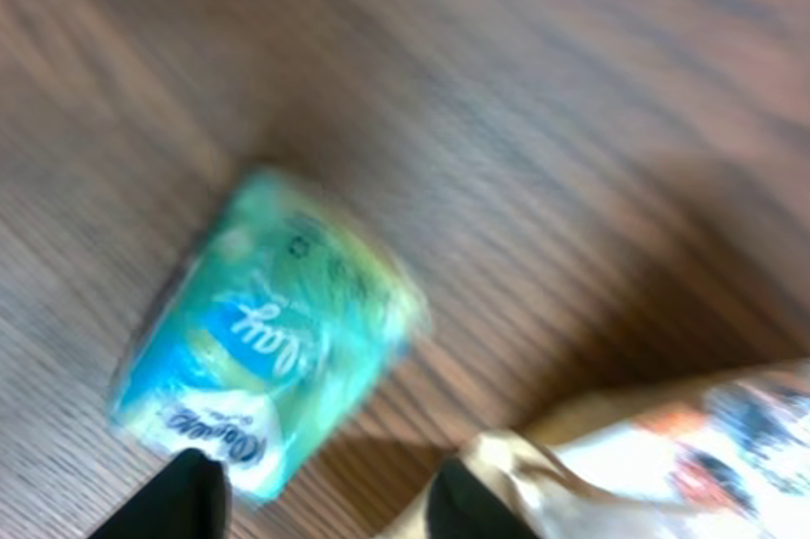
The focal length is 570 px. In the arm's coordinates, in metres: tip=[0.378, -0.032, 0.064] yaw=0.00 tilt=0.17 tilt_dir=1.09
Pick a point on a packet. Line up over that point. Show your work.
Packet: at (297, 307)
Spot straight below the gripper: (304, 377)
Gap right in the picture ≈ -0.002 m
Gap up in the picture ≈ 0.018 m
Picture right, in the arm's axes = (cos(yaw), sin(yaw)) = (cos(0.00), sin(0.00)) = (1.000, 0.000)
Picture up, in the arm's axes = (-sin(yaw), cos(yaw)) = (0.000, 1.000)
Move = gap right × picture right + gap up × picture up = -0.002 × (1.000, 0.000) + 0.018 × (0.000, 1.000) = (-0.002, 0.018) m
New position = tip + move = (0.378, -0.032) + (-0.002, 0.018) = (0.376, -0.014) m
Length of the move = √((-0.002)² + 0.018²) = 0.018 m
Lined up before the move (within 0.02 m)? 0.018 < 0.02, so yes
